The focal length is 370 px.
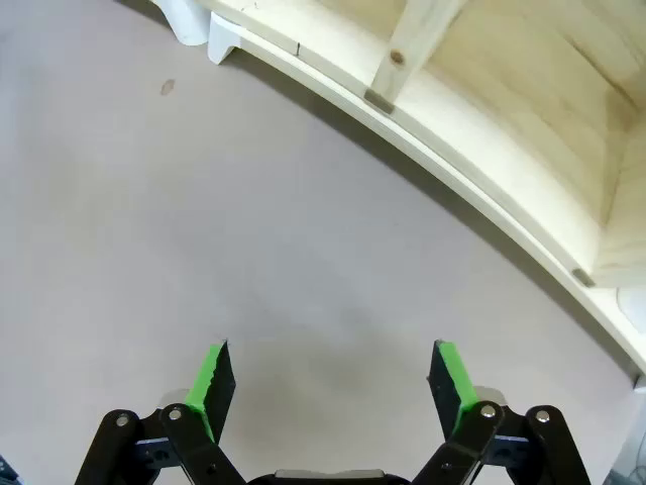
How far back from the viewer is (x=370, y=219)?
0.869 feet

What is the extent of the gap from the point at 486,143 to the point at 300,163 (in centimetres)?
13.2

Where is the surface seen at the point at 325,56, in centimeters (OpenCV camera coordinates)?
(0.1, -12.1, 20.7)

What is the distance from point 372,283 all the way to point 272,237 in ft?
0.256

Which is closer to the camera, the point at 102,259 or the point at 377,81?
the point at 377,81

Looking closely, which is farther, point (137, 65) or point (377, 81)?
point (137, 65)

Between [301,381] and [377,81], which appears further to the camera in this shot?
[301,381]

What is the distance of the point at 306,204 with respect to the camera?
0.261 meters

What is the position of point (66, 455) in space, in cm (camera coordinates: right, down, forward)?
(-20.6, 16.3, 20.6)

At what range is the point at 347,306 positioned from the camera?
254 millimetres

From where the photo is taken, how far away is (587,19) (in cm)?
20.0

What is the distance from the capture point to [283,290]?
25.0 cm

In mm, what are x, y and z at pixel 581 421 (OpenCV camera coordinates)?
(251, 167, 265)

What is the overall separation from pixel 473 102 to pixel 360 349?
7.33 inches

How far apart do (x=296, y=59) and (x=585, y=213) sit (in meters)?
0.231

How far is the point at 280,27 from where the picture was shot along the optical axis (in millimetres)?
207

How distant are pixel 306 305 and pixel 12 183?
277mm

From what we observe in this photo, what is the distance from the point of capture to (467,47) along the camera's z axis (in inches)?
8.83

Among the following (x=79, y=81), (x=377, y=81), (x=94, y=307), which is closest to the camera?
(x=377, y=81)

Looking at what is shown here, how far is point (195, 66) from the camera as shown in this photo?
26.7 cm

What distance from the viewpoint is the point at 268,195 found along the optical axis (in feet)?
0.847

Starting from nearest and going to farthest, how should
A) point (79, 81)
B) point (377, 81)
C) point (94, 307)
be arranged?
point (377, 81) < point (94, 307) < point (79, 81)

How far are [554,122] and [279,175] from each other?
213 mm
